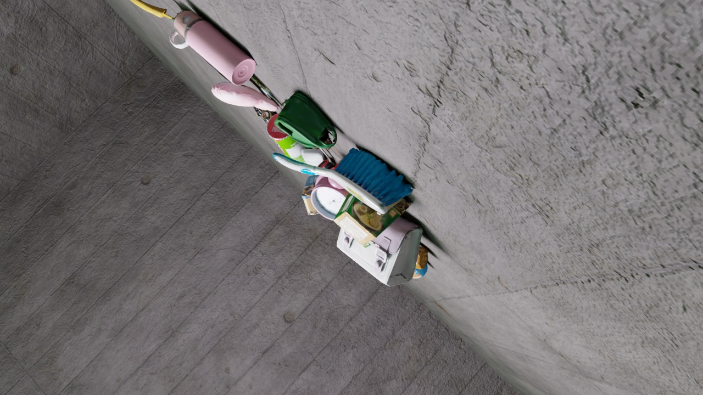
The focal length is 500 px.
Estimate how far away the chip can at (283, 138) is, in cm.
136.0
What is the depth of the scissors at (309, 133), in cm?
119.0
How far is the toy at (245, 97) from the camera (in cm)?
124.6
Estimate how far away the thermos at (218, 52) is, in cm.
105.9
